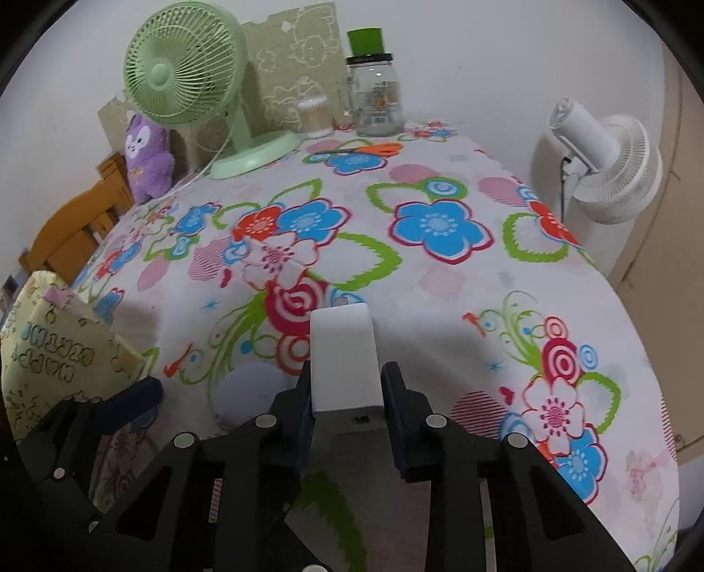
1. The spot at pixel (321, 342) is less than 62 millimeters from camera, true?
No
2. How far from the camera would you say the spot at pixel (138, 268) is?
~253 millimeters
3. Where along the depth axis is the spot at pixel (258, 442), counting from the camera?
~68 millimeters
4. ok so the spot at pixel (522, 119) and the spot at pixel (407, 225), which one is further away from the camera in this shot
The spot at pixel (522, 119)
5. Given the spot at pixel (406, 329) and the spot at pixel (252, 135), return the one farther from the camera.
The spot at pixel (252, 135)
